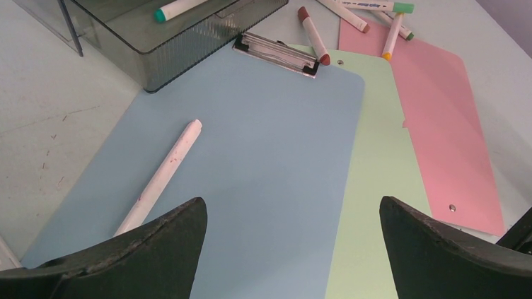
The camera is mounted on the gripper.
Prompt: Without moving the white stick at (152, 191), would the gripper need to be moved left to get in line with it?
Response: Yes.

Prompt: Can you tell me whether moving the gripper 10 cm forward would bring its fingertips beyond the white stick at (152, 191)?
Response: Yes.

